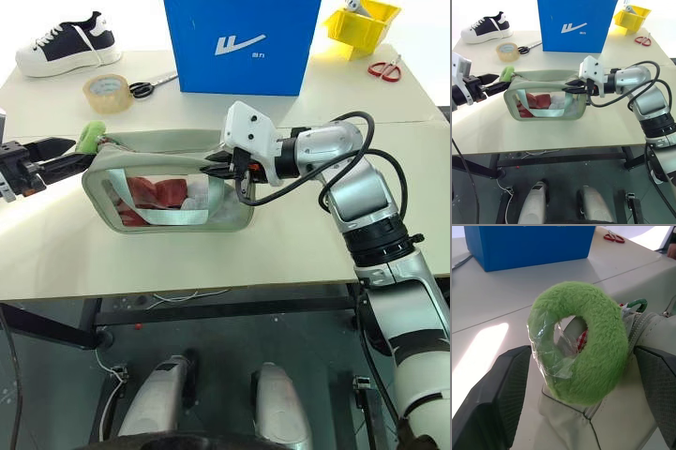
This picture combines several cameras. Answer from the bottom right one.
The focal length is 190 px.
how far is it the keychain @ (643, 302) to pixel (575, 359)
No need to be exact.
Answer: It's about 8 cm.
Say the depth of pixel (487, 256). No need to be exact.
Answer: The depth is 38 cm.
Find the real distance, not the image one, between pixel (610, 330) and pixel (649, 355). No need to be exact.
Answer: 2 cm or so.
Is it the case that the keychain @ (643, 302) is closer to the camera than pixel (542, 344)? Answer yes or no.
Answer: No.
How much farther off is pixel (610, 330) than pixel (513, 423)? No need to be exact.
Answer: Roughly 2 cm farther from the camera.
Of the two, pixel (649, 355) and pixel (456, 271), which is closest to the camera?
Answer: I'd say pixel (649, 355).
